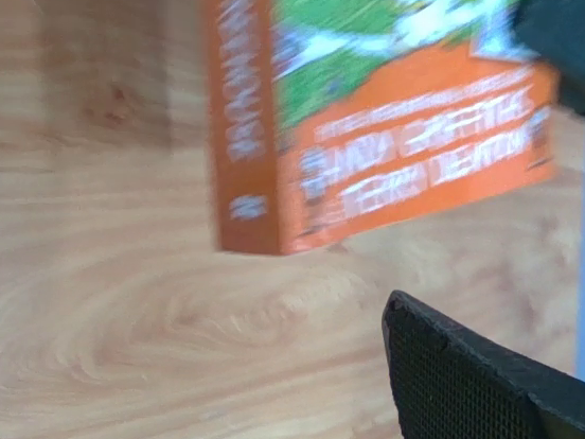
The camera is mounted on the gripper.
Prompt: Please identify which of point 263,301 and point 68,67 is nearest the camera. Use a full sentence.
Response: Checking point 263,301 against point 68,67, the one with less depth is point 68,67.

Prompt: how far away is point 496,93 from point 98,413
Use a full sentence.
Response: The distance from point 98,413 to point 496,93 is 21.1 centimetres.

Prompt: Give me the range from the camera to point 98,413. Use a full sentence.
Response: Point 98,413 sits 30.2 centimetres from the camera.

